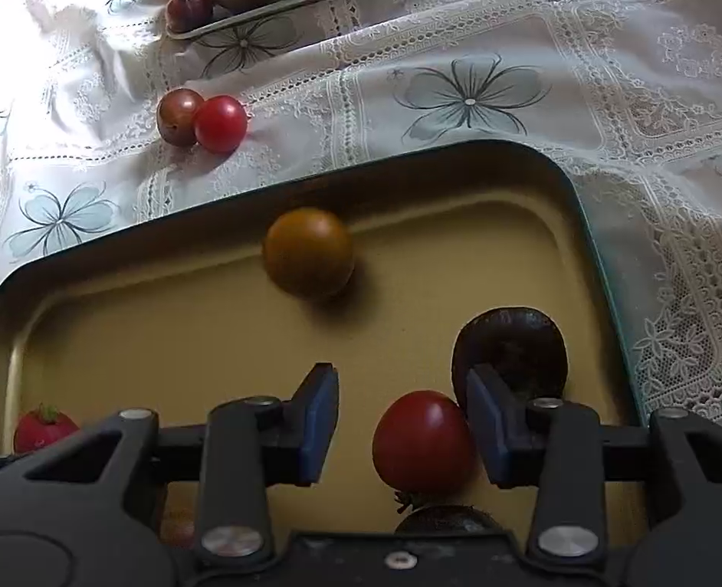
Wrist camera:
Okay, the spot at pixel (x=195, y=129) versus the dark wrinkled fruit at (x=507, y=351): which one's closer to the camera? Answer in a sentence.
Between the spot at pixel (x=195, y=129) and the dark wrinkled fruit at (x=507, y=351), the lens is nearest to the dark wrinkled fruit at (x=507, y=351).
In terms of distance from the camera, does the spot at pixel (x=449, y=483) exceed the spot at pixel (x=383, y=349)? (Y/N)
N.
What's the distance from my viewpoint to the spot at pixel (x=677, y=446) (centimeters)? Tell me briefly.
The spot at pixel (x=677, y=446) sits 7.4 cm from the camera.
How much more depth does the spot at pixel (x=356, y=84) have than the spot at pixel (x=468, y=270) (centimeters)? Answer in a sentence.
The spot at pixel (x=356, y=84) is more remote from the camera than the spot at pixel (x=468, y=270) by 7.9 cm.
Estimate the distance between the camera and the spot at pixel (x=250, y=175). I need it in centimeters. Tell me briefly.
The depth of the spot at pixel (x=250, y=175) is 31.9 cm.
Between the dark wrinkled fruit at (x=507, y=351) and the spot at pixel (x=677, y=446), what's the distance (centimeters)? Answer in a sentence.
distance from the dark wrinkled fruit at (x=507, y=351) to the spot at pixel (x=677, y=446) is roughly 11.1 cm
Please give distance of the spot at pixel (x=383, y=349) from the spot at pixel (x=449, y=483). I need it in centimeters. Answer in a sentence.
distance from the spot at pixel (x=383, y=349) to the spot at pixel (x=449, y=483) is roughly 6.6 cm
